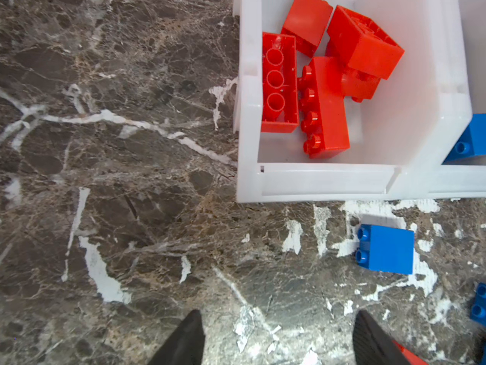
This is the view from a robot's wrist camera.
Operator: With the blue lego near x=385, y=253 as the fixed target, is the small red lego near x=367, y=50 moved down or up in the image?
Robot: Down
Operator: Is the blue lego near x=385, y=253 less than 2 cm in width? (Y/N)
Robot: N
